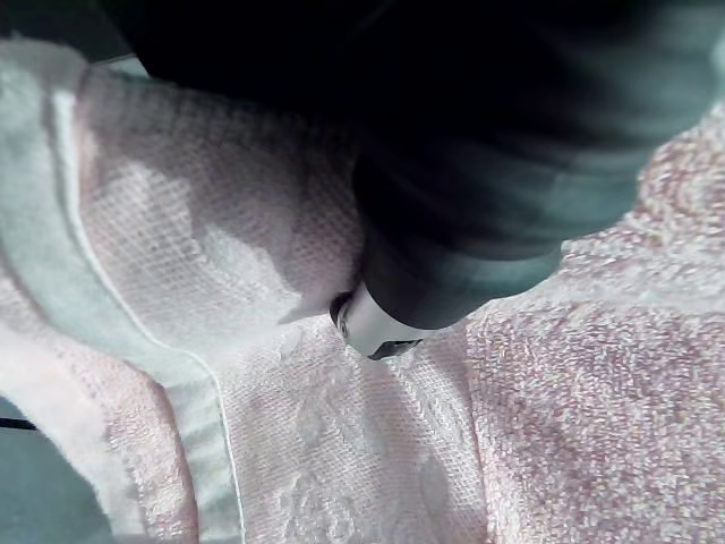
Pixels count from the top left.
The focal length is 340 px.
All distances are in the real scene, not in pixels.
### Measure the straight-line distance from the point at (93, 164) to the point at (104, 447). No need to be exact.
105 mm

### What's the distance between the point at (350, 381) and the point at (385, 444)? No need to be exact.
26 mm

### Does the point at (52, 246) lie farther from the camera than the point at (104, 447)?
Nope

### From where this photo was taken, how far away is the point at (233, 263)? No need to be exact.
93 mm

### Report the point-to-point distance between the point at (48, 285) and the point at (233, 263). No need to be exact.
54 mm

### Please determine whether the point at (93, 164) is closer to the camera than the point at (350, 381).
Yep

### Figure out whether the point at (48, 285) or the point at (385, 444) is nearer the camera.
The point at (48, 285)

